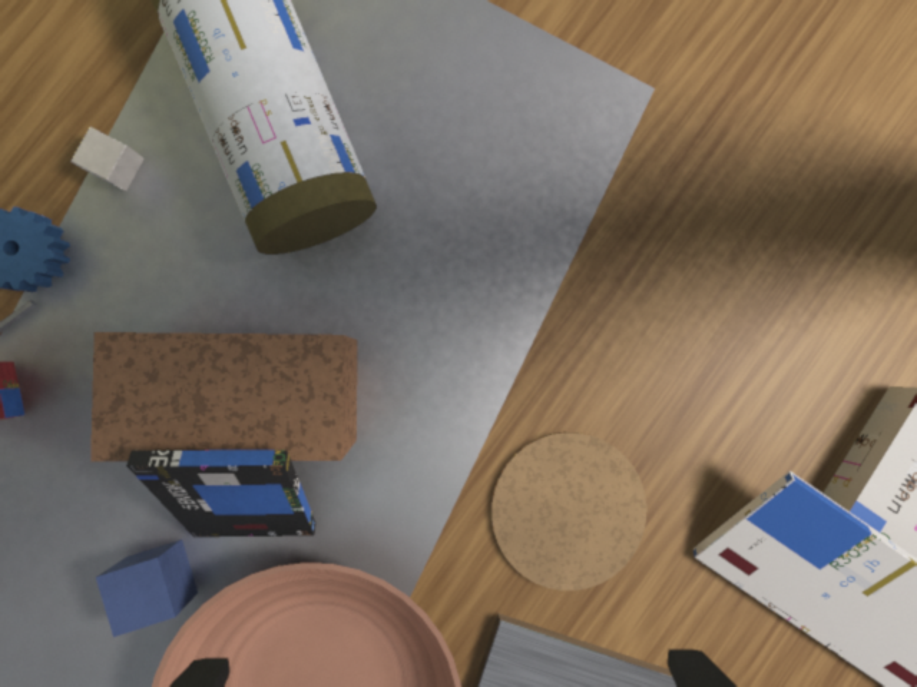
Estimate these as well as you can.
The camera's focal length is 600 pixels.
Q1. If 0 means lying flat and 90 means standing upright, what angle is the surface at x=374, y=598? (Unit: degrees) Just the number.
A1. 43

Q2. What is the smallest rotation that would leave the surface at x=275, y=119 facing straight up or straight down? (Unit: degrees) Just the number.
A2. 7

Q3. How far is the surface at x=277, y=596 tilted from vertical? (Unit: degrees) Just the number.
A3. 51

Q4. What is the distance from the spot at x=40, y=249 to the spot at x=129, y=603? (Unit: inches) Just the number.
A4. 8

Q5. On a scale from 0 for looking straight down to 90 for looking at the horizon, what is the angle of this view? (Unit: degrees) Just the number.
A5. 4

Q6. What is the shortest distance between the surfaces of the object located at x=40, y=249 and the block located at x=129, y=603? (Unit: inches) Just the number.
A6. 6

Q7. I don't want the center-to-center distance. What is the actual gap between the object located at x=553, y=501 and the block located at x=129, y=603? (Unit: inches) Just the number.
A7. 7

